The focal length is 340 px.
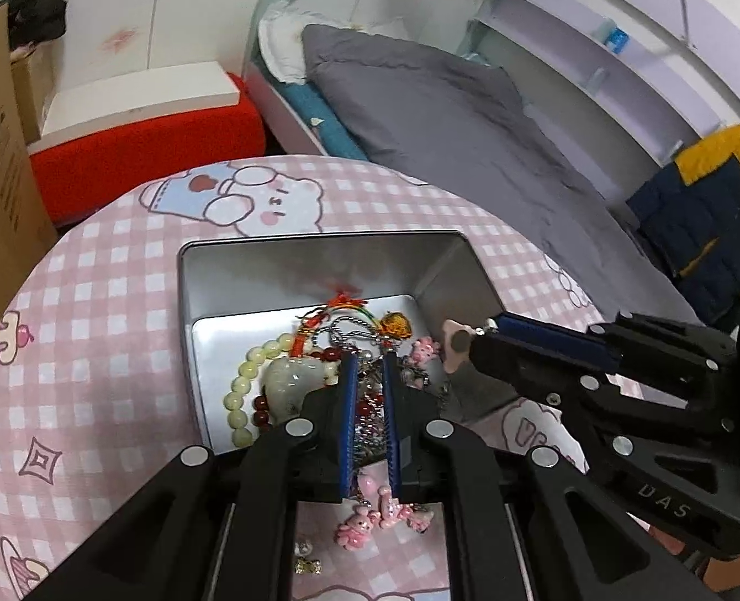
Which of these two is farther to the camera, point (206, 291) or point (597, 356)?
point (206, 291)

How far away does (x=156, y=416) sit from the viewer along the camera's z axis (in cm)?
13.4

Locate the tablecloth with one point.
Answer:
(90, 323)

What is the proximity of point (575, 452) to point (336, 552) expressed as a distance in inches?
7.29

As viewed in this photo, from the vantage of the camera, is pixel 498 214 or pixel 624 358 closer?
pixel 624 358

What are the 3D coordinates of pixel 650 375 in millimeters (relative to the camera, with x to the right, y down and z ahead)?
(122, 35, 109)

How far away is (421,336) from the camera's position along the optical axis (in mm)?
210

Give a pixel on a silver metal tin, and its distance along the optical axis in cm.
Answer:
[212,279], 13.9 cm

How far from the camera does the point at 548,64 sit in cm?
108.5

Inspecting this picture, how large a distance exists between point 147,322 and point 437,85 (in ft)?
3.887

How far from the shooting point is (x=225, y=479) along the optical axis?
0.065m

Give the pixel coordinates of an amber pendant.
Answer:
(395, 325)

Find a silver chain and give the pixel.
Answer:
(369, 428)

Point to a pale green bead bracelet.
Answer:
(242,384)

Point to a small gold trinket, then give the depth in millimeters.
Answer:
(307, 564), 122 millimeters

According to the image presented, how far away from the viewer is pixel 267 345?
6.61 inches

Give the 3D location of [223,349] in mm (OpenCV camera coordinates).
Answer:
(-75, 26, 163)

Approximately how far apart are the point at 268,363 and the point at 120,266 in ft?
0.355

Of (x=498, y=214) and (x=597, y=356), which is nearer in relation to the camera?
(x=597, y=356)

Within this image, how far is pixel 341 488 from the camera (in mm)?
68

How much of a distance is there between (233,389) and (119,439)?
0.218 feet

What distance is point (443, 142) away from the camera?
800 mm

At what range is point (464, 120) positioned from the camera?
3.022 feet
